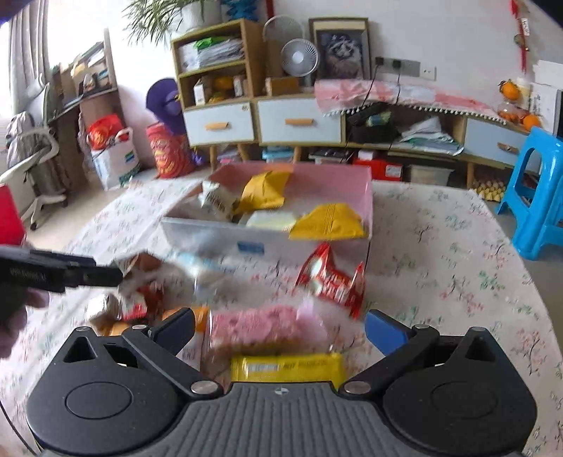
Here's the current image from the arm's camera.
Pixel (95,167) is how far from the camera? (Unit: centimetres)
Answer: 149.0
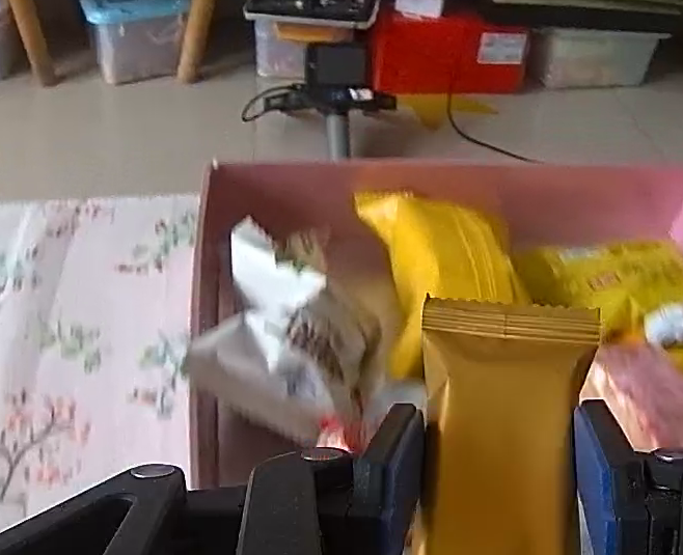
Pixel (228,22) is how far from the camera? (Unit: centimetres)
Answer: 113.0
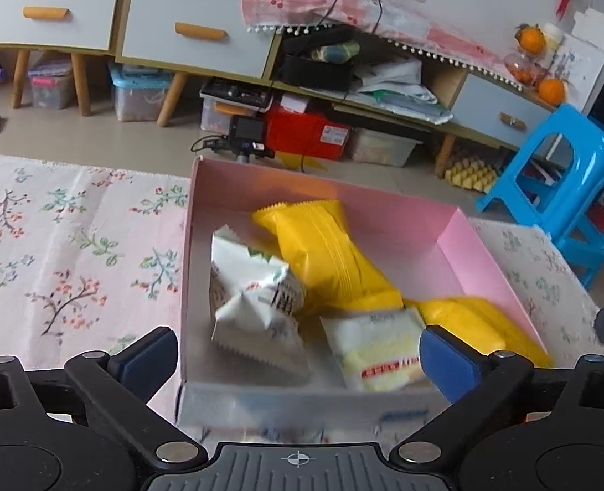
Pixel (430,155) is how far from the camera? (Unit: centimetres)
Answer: 138.2
